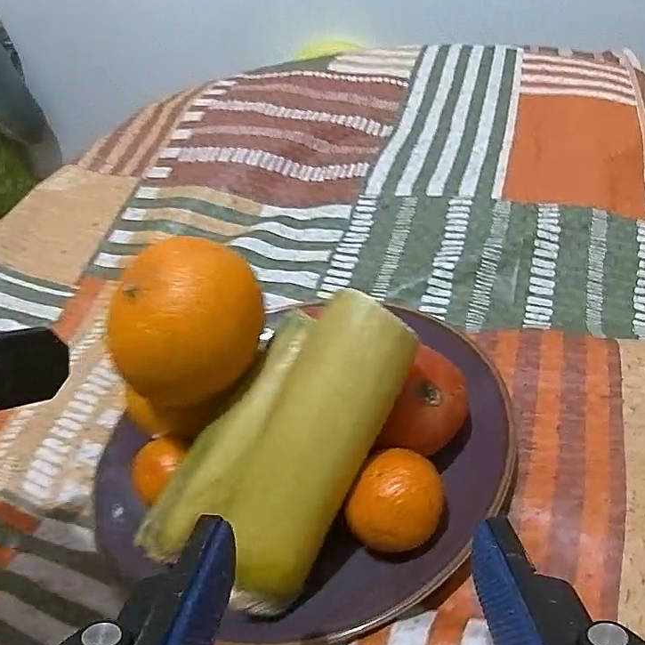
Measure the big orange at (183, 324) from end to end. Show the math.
True size: about 6.4 cm
Edge pixels: (163, 406), (204, 240)
Apparent size = sqrt((204 - 163)^2 + (406 - 240)^2) = 171 px
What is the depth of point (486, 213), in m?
0.358
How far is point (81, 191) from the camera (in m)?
0.424
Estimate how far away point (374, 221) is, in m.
0.385
